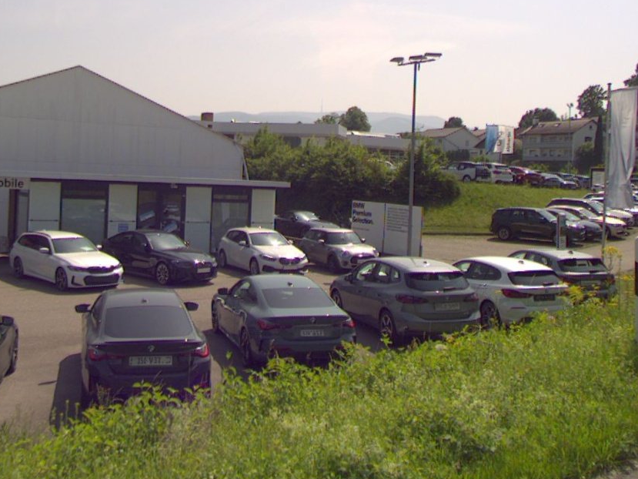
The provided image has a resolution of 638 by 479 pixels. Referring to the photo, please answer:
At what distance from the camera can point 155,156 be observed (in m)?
34.8

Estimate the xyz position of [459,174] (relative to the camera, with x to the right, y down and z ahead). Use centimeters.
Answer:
(825, -382, 4725)

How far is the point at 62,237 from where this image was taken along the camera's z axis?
2211 cm

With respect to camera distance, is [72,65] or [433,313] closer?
[433,313]

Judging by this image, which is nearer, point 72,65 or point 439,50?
point 439,50

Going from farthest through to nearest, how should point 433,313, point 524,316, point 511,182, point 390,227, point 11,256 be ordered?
point 511,182 > point 390,227 > point 11,256 > point 524,316 > point 433,313

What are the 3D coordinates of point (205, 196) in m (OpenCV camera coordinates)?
(-4.38, -1.57, 29.15)

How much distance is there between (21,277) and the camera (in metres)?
22.8

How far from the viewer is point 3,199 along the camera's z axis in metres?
31.0

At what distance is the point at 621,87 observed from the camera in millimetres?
24189

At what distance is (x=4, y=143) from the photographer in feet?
101

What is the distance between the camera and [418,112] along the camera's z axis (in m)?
28.0

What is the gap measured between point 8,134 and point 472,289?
22908mm

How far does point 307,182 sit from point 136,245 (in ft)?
86.6

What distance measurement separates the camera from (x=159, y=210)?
92.3 ft

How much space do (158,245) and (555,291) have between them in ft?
42.3

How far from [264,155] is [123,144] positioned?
21.6 m

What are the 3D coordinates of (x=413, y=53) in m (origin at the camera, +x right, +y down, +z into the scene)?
(3.39, -6.50, 27.99)

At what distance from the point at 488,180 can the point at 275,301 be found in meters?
39.4

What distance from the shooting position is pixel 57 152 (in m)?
32.1

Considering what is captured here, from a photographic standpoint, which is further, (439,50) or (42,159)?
(42,159)

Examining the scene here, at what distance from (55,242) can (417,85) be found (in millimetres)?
13815

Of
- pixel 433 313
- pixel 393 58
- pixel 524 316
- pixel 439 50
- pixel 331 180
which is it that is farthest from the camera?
pixel 331 180
